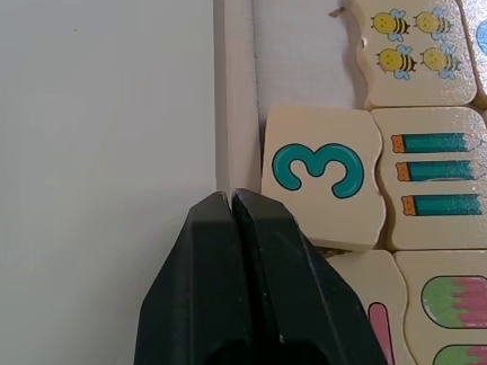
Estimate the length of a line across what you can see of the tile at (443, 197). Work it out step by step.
True size ≈ 3.5 cm
Edge pixels: (435, 108), (449, 248)
Apparent size = √((449 − 435)² + (248 − 108)²) = 141 px
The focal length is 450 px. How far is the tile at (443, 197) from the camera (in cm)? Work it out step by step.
Distance from the camera = focal length × true size ÷ apparent size = 450 × 3.5 ÷ 141 = 11.2 cm
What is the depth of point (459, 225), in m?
0.10
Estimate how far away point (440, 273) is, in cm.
9.8
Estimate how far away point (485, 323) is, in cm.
9.4
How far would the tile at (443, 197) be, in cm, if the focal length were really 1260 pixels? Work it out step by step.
Distance from the camera = focal length × true size ÷ apparent size = 1260 × 3.5 ÷ 141 = 31.3 cm
